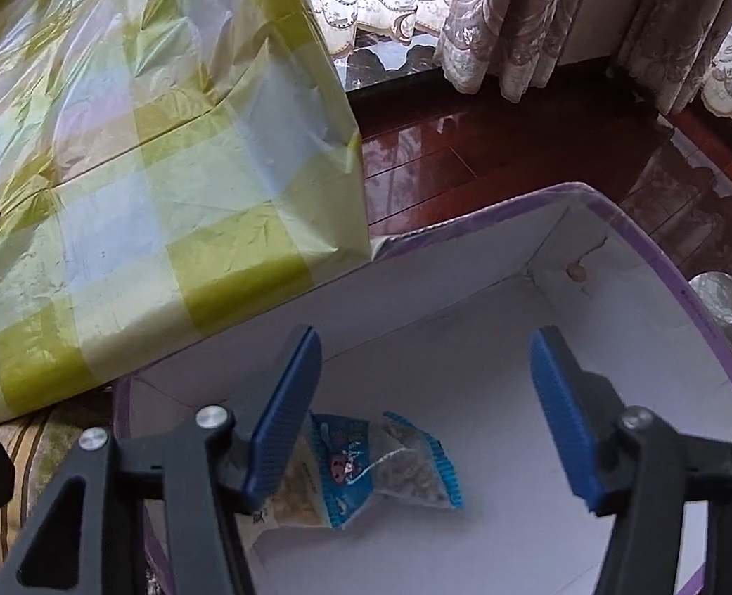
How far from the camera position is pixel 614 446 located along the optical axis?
0.07m

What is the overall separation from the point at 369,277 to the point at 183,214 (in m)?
0.10

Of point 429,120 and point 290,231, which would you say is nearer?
point 290,231

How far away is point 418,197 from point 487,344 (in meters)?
0.73

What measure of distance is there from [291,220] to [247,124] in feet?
0.21

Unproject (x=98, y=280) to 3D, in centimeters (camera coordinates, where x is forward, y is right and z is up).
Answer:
(17.9, -12.9, 0.2)

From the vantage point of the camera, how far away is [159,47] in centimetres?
23.9

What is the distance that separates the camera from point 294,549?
233 mm

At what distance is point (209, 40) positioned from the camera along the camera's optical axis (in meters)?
0.22

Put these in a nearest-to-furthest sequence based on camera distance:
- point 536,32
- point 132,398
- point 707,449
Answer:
point 707,449
point 132,398
point 536,32

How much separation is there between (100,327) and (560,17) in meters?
1.13

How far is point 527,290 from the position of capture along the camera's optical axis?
1.097 ft

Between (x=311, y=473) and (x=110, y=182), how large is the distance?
204 millimetres

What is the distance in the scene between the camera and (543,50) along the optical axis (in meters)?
0.92

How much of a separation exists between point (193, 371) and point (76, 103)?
0.646ft

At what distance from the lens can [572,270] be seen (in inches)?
11.74

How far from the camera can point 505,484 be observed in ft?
0.88

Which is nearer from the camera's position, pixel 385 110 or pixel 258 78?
pixel 258 78

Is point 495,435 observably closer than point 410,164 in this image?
Yes

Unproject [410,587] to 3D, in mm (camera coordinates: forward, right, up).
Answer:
(233, 20, -190)

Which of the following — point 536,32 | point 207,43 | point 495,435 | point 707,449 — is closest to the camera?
point 707,449

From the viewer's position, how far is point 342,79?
3.389 ft

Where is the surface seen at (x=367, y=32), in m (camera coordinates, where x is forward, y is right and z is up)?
(0.992, -0.014, 0.694)
